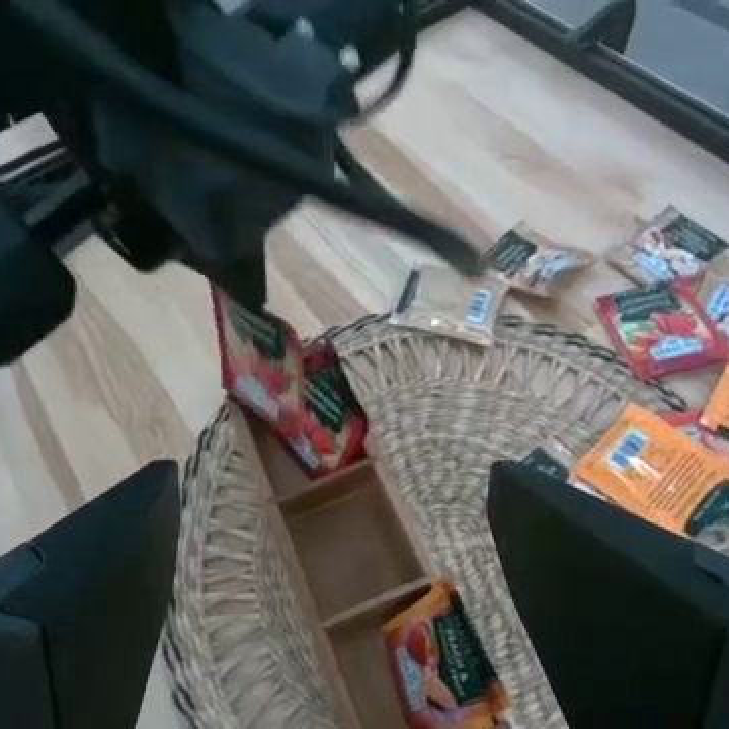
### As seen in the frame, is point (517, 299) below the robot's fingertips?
no

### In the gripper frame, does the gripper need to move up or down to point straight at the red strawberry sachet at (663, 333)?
down

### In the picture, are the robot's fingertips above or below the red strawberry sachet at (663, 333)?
below

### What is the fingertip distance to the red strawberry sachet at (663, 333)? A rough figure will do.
~44 cm

